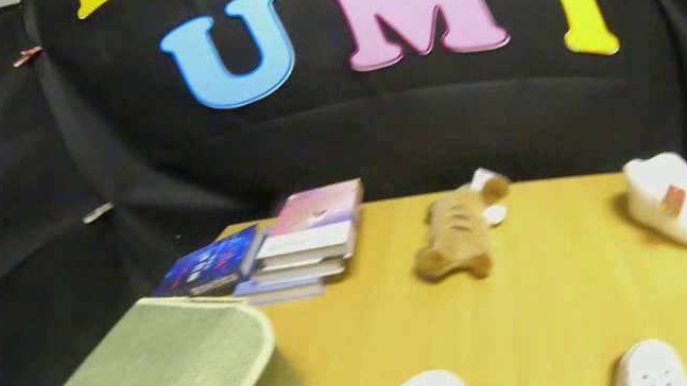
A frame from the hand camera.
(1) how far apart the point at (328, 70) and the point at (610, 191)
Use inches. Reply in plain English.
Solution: Just about 26.4 inches.
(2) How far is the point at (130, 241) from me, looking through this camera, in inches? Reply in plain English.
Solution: The depth is 40.8 inches.
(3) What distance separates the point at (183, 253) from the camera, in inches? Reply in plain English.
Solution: I'd estimate 43.3 inches.
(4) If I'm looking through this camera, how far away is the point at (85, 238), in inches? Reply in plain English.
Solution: I'd estimate 35.7 inches.
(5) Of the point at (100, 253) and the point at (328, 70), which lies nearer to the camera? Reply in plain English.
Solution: It's the point at (328, 70).
